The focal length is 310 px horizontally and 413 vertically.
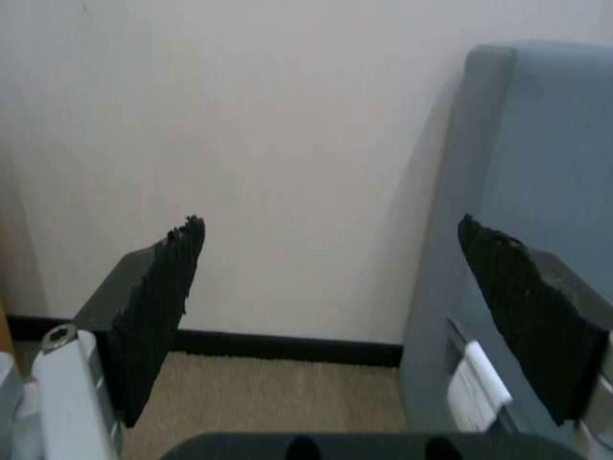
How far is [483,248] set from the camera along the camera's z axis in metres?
0.109

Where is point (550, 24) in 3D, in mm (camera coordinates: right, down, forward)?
(422, -268, 539)

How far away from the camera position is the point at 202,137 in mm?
591

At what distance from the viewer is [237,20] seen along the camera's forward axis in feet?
1.719

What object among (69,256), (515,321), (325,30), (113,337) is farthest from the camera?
(69,256)

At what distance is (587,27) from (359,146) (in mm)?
416

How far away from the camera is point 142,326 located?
0.271 ft

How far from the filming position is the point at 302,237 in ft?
2.221

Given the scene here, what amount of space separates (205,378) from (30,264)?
42.3 centimetres

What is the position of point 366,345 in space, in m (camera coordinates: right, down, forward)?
(0.148, 0.215, 0.778)

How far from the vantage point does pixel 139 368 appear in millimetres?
81

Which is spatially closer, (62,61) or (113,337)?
(113,337)

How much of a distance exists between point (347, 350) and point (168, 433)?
0.416 metres

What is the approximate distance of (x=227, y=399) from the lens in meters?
0.680

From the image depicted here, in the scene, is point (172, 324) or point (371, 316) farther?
point (371, 316)

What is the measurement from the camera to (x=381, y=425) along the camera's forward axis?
0.676 m

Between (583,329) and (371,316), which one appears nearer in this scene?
(583,329)

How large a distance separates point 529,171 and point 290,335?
21.52 inches

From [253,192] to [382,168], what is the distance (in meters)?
0.262

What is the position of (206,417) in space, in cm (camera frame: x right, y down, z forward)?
(-21.0, 29.2, 64.6)

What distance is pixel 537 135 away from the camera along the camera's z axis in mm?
461

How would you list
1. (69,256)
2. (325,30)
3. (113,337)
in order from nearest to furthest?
(113,337) < (325,30) < (69,256)

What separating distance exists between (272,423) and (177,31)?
590 mm
